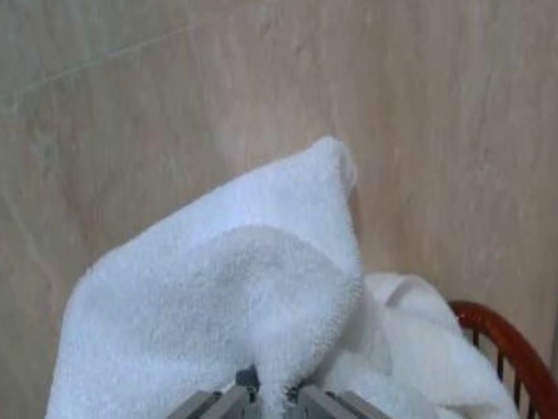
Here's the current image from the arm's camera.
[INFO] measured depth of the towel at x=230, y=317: 19 centimeters
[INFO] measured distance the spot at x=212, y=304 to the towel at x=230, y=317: 1 centimeter
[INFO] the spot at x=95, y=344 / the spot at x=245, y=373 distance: 8 centimeters
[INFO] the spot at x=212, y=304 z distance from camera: 19 centimeters
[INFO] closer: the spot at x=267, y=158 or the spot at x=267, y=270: The spot at x=267, y=270
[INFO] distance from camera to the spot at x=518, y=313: 33 centimeters
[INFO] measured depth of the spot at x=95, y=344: 20 centimeters
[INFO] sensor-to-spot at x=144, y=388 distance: 19 centimeters
